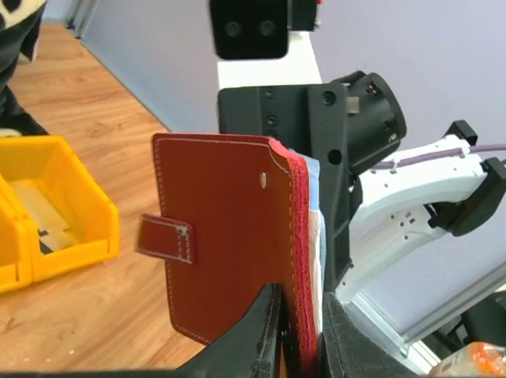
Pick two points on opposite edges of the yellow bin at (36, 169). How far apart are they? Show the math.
Real size ≈ 18.2 cm
Edge pixels: (23, 137), (85, 265)
Size in pixels = √((85 − 23)² + (265 − 137)²) = 142 px
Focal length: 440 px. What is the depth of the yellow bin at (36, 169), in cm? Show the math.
Depth = focal length × real size / size in pixels = 440 × 18.2 / 142 = 56.4 cm
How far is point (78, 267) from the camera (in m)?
0.560
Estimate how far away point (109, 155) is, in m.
0.757
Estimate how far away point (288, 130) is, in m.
0.234
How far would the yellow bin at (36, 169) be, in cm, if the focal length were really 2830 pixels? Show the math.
Depth = focal length × real size / size in pixels = 2830 × 18.2 / 142 = 362.7 cm
